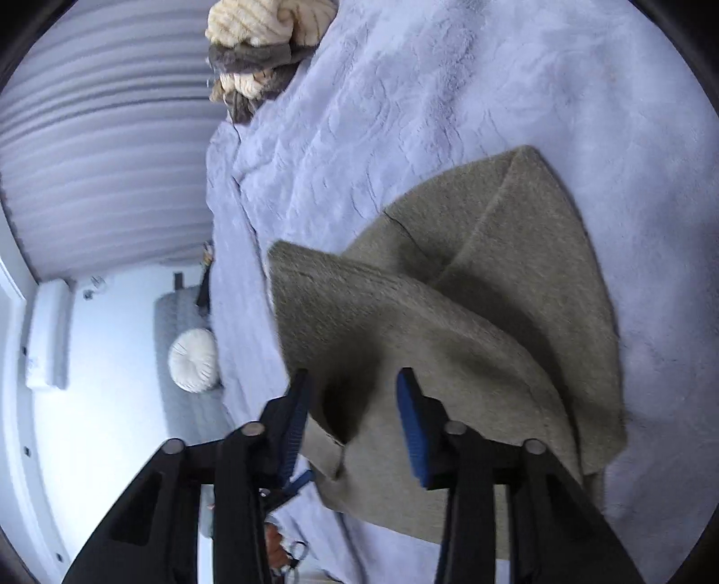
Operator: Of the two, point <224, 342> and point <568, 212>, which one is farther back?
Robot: Point <224, 342>.
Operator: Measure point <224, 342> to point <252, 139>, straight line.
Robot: 39.9 inches.
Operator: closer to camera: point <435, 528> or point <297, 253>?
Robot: Point <297, 253>.
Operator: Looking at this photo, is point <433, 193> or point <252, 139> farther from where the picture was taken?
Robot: Point <252, 139>.
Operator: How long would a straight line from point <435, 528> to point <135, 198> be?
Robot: 83.4 inches.
